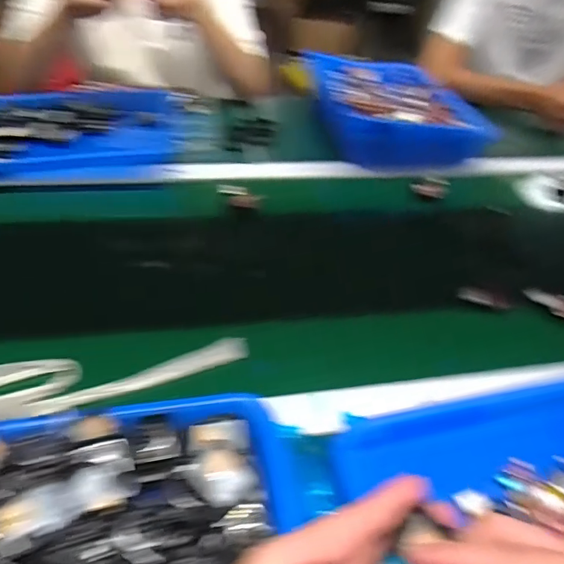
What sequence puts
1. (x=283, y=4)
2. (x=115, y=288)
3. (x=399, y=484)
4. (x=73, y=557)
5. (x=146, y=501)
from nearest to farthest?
(x=399, y=484) → (x=73, y=557) → (x=146, y=501) → (x=115, y=288) → (x=283, y=4)

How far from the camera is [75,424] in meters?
0.359

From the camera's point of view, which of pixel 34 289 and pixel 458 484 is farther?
pixel 34 289

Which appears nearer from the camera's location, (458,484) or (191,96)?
(458,484)

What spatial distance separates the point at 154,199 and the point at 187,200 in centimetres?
5.1

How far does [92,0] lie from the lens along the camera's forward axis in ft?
2.171

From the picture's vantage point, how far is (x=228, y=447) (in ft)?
1.182

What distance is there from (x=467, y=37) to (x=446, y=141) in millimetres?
501

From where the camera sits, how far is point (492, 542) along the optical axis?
22.3 centimetres

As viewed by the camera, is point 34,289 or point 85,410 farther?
point 34,289

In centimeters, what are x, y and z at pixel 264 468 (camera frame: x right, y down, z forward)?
(-1.3, 14.6, 36.3)

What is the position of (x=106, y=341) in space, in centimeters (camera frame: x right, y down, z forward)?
(-38.3, 12.9, 101.2)

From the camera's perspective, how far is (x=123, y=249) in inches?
40.78

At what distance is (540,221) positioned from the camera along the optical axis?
4.478 feet

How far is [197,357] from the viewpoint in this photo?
18.00 inches

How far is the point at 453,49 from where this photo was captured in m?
1.086

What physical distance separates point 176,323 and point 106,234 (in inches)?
9.88

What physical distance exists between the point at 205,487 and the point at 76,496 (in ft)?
0.284

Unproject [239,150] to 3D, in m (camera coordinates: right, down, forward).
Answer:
(-0.069, -0.215, 0.759)

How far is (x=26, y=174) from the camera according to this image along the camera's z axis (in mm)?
678

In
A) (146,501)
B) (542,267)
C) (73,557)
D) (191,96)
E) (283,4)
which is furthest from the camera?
(283,4)

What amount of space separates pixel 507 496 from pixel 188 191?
0.593 meters

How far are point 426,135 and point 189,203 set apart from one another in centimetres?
38.3
